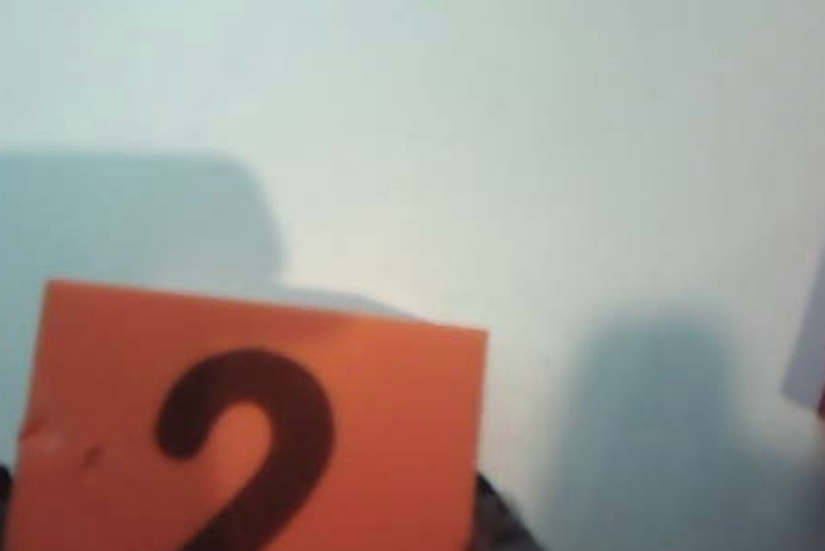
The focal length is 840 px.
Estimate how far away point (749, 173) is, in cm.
15.3
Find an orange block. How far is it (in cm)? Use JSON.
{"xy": [247, 449], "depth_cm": 9.1}
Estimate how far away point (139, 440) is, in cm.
9.2
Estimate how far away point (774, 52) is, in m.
0.16
